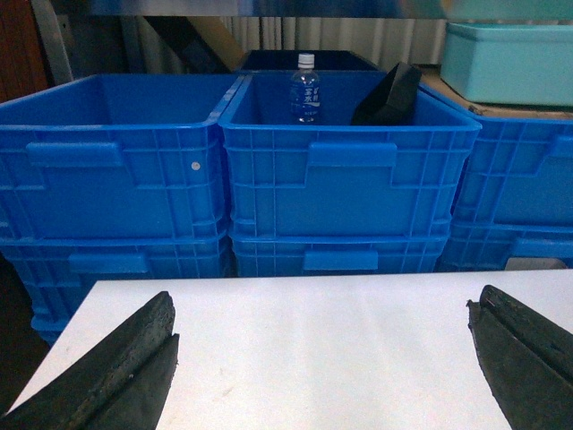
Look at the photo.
The photo places the spot at pixel x=552, y=339 at a depth of 7.7cm.
From the viewpoint of this photo, the spot at pixel x=55, y=34 is 71.7cm away.
Measured point to point, the spot at pixel x=364, y=306 and the spot at pixel x=55, y=34 are 79.1cm apart.
The spot at pixel x=364, y=306 sits 46.1cm from the camera.
The camera is separated from the spot at pixel x=59, y=21 by 72.2cm.
Looking through the camera, the spot at pixel x=554, y=279 is about 51.0cm away.
The z-distance from the camera to the spot at pixel x=6, y=147 is 41.5cm.
The spot at pixel x=473, y=193 has a depth from the camera of 52.2cm.
